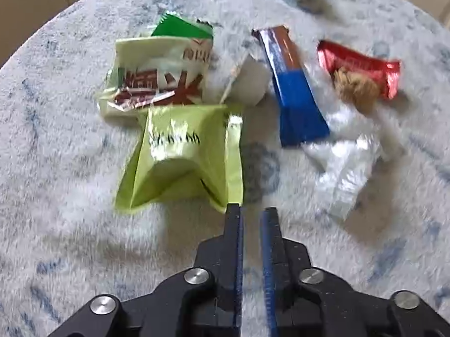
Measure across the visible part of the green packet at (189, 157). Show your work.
Actual size ≈ 5.9 cm
Opposite edges: (131, 157), (240, 158)
Apparent size = √((240 - 131)² + (158 - 157)²) = 109 px
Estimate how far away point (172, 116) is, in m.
0.162
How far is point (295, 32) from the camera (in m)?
0.256
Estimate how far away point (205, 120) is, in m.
0.163
